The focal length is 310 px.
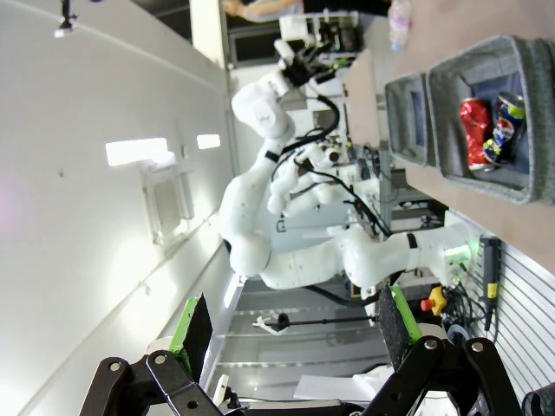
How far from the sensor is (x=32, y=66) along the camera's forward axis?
4.343 ft

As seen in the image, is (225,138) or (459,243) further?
(225,138)

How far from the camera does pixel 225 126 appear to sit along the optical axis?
5629 mm

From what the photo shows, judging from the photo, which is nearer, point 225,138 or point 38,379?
point 38,379

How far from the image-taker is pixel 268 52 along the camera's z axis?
597.2cm

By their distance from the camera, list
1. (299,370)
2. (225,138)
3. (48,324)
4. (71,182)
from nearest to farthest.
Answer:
1. (48,324)
2. (71,182)
3. (299,370)
4. (225,138)

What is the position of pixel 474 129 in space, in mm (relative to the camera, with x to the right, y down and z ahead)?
(340, -148, 457)

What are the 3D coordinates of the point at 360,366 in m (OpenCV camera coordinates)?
(0.984, 1.762, 3.349)

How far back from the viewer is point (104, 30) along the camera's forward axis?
2.026 m

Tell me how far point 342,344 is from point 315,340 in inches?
14.07

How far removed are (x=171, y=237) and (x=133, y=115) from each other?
4.164 ft

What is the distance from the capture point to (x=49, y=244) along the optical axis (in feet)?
4.943

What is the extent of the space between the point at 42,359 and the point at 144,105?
237.1 cm

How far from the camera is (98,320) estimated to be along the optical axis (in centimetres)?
184.4

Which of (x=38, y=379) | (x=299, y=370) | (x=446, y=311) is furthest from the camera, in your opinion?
(x=299, y=370)

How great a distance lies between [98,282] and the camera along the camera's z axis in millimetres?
1919

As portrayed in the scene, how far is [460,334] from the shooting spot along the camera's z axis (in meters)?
0.838

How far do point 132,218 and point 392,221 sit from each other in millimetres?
2013

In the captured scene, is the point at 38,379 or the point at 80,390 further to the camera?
the point at 80,390

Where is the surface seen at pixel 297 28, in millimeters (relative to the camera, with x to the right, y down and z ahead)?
(403, -3497, 5210)

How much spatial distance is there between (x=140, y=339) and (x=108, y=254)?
0.771 metres

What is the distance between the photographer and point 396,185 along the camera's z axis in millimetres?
1912

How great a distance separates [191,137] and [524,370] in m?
4.059
